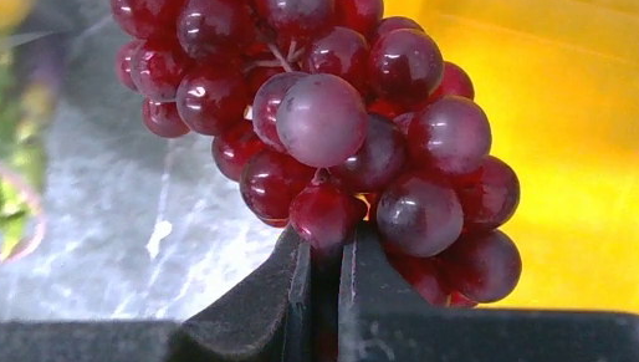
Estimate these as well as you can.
Query: Could you estimate how far the spot at pixel column 459, row 284 is from the camera in cm? Leave out the unit.
Result: 13.8
Query: Estimate the distance from the camera to the spot at pixel column 315, row 181. I need it in cm. Leave out the unit.
Result: 13.7
Query: The spot at pixel column 614, row 199 is how far from the camera in cm? Leave out the unit.
Result: 31.7
Query: Measure the straight-line distance from the spot at pixel column 378, row 13 to the spot at pixel column 614, row 199. I need it in cm. Leave out the unit.
Result: 23.4
Query: When you look at this picture and think about how far things are from the camera, which would you say is nearer, the spot at pixel column 378, row 13 or the spot at pixel column 480, row 205?
Result: spot at pixel column 480, row 205
Query: What depth does the camera see the spot at pixel column 338, row 13 at in cm? Leave out the unit.
Result: 15.9
Query: Guess how far the spot at pixel column 543, row 101 is from the lens. I need it in cm. Leave out the unit.
Result: 33.1
Query: how far the spot at pixel column 480, row 205 from the spot at pixel column 338, row 13
I need it in cm. Leave out the unit.
Result: 7.1
